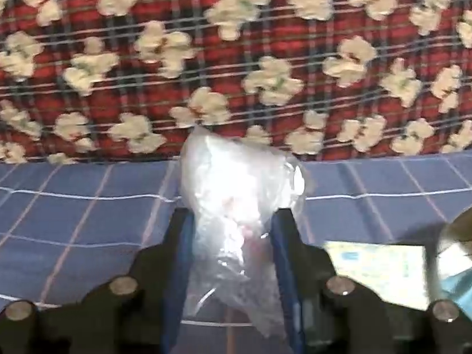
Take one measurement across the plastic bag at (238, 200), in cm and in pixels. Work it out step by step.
Real size ≈ 6.1 cm
Opposite edges: (222, 302), (248, 143)
Apparent size = √((248 - 222)² + (302 - 143)²) = 161 px
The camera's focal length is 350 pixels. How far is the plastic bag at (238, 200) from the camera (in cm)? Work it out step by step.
Distance from the camera = focal length × real size / apparent size = 350 × 6.1 / 161 = 13.3 cm
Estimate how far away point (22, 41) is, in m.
0.405
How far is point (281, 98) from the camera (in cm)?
47.2
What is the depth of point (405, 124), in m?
0.514
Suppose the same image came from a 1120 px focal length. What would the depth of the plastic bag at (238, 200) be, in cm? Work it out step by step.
Distance from the camera = focal length × real size / apparent size = 1120 × 6.1 / 161 = 42.4 cm
